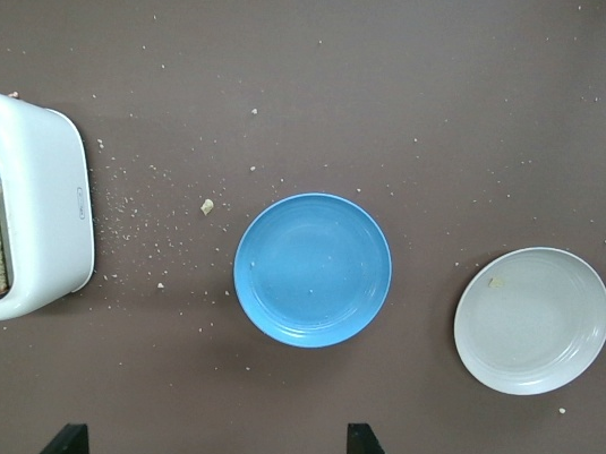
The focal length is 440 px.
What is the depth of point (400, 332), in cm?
58.8
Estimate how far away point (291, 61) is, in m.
0.531
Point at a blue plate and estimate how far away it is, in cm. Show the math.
Location: (313, 263)
Endpoints: (233, 270), (391, 270)
Span in pixels = 391 − 233 = 158 px
Real span ≈ 19.8 cm
Depth = focal length × real span / span in pixels = 440 × 19.8 / 158 = 55.1 cm
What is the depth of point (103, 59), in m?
0.534
